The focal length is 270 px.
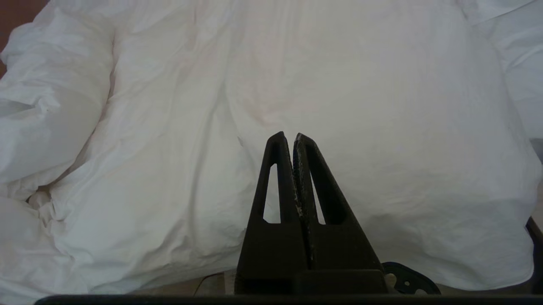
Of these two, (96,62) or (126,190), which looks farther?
(96,62)

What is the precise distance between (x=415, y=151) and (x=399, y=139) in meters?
0.023

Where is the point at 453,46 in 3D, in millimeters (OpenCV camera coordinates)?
(238, -140, 355)

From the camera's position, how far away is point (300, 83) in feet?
1.289

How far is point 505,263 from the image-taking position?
1.120 ft

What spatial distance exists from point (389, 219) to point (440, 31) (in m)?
0.262

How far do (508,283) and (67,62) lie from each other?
1032mm

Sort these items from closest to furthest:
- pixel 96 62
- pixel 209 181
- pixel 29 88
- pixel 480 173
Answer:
pixel 480 173 < pixel 209 181 < pixel 29 88 < pixel 96 62

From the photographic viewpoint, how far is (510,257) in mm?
340

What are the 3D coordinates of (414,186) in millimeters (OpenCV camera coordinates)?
(171, 40, 327)

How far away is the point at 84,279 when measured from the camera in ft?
1.684

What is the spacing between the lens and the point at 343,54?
39.1 centimetres

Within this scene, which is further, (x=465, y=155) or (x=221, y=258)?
(x=221, y=258)

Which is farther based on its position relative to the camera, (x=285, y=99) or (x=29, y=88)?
(x=29, y=88)

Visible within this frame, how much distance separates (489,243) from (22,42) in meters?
1.628

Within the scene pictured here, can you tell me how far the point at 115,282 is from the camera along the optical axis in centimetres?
49.1

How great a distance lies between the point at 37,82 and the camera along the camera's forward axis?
65.5cm

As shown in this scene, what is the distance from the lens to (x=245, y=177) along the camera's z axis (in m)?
0.460

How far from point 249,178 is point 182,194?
12.3 centimetres

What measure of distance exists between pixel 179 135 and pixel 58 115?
1.083 feet

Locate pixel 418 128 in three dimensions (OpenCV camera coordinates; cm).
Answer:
(17.9, -3.1, 33.3)

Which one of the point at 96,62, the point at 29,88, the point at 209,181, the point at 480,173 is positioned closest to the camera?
the point at 480,173

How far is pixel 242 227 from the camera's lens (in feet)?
1.533
